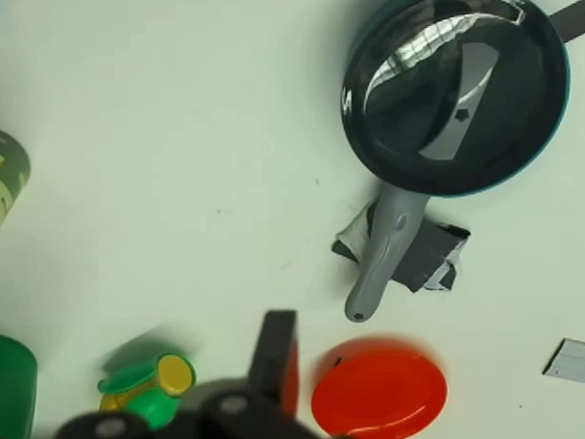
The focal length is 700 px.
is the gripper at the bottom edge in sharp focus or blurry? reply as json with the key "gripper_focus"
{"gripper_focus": "blurry"}
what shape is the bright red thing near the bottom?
a rounded oval
Out of the surface at (473, 411) and the spot located at (445, 92), which one is the farther away?
The surface at (473, 411) sits farther back.
What's the depth of the flat white tabletop located at (192, 136) in this frame (millimetres)? No need to be exact.
391 mm from the camera.
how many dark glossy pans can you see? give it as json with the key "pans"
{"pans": 1}
So how far away from us is the crumpled silver-and-black scrap located at (426, 259) in this picture (millimetres)? No need to be exact.
I'd estimate 426 mm.
